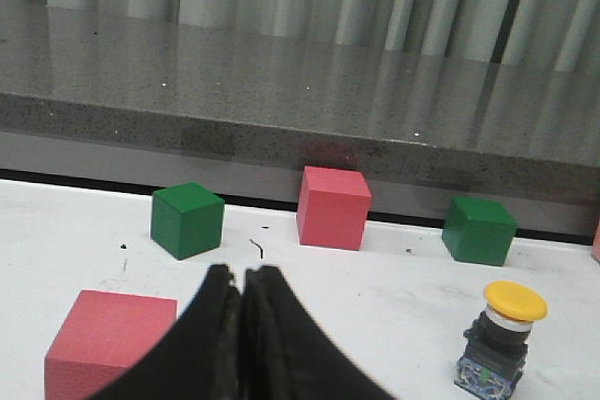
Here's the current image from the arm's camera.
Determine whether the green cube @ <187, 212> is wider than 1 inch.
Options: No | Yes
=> Yes
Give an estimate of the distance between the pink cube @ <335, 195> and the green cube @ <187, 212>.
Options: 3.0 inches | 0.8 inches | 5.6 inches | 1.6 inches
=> 5.6 inches
